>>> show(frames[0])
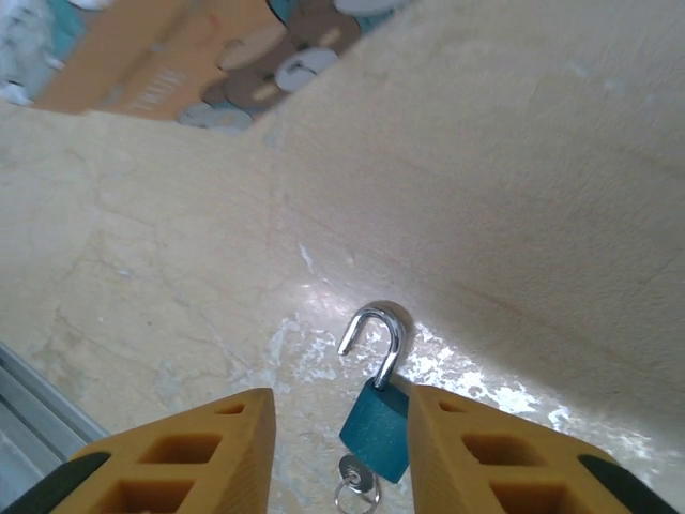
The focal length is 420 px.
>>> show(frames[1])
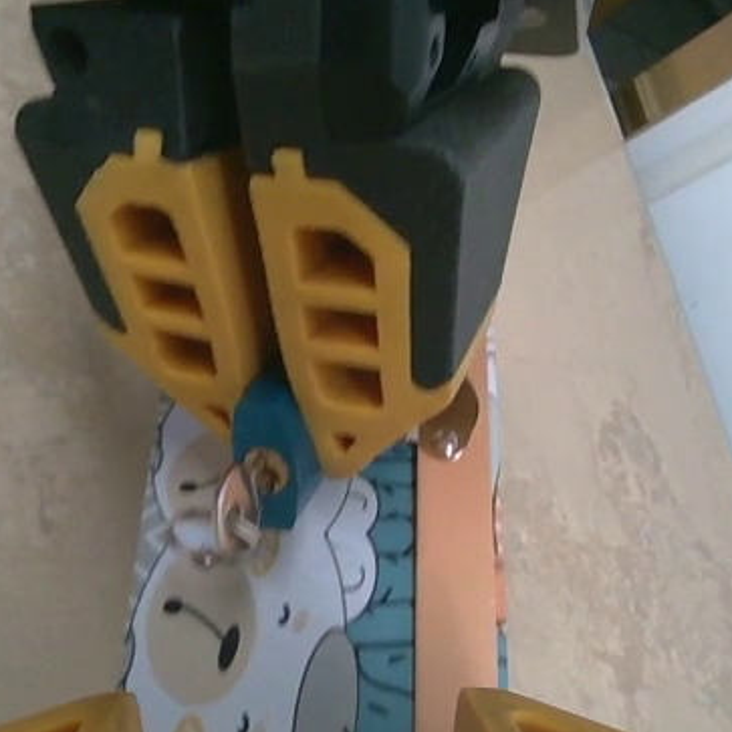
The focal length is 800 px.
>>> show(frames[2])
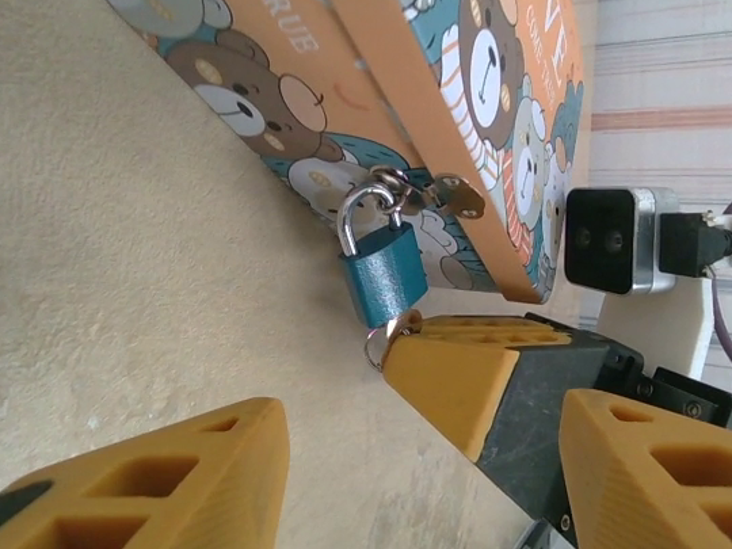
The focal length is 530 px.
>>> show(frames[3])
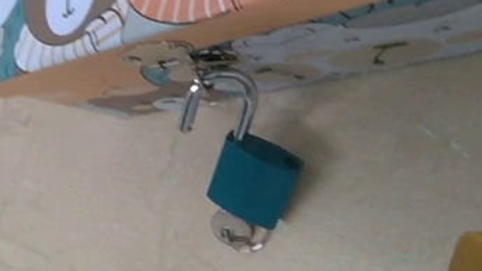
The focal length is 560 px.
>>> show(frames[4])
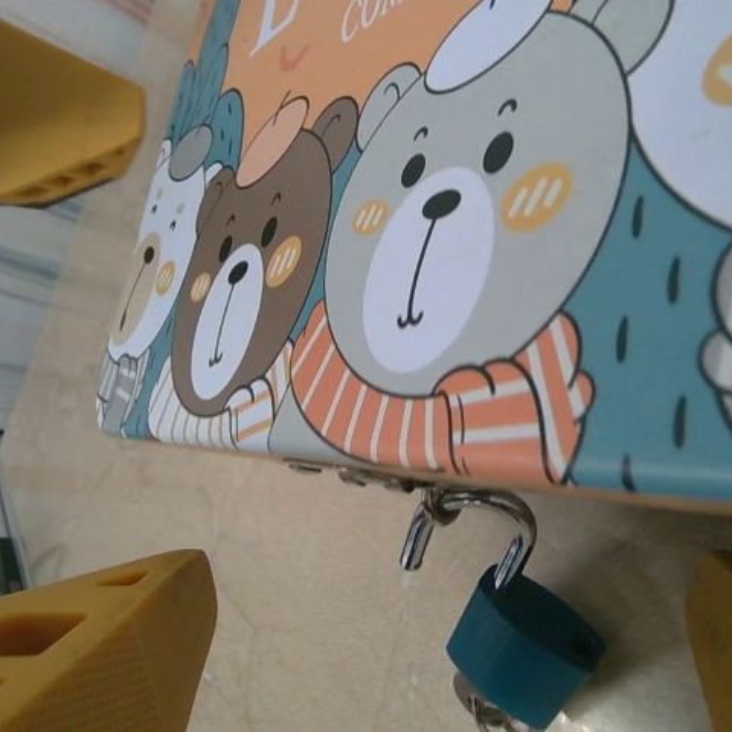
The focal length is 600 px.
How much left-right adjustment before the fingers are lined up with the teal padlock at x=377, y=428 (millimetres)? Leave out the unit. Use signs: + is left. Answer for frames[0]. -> -11
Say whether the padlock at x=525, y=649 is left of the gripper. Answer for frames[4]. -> No
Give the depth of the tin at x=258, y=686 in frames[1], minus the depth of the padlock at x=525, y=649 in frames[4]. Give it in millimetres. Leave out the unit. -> 32
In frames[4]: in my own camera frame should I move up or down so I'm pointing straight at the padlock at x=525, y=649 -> down
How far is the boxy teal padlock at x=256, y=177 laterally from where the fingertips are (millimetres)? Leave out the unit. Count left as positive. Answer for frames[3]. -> -26
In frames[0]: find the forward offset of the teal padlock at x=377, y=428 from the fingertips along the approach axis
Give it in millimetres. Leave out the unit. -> 26
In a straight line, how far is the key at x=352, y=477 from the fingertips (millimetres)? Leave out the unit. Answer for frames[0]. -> 73
